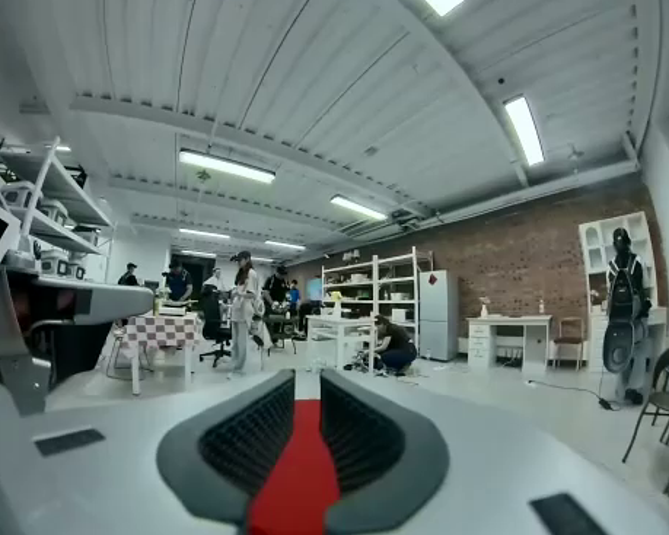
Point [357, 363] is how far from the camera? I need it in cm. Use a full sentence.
The z-distance from the camera to point [357, 363] is 320.8 centimeters.
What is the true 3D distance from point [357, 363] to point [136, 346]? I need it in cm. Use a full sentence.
The distance of point [357, 363] from point [136, 346] is about 284.5 centimeters.
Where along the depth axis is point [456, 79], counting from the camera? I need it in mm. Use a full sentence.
The range from the camera to point [456, 79] is 1395 millimeters.
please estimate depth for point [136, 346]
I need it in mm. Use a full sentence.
Point [136, 346] sits 1443 millimeters from the camera.
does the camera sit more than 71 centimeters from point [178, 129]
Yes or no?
yes
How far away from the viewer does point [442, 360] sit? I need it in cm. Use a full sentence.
Along the camera's viewing axis, point [442, 360] is 342.3 centimeters out.
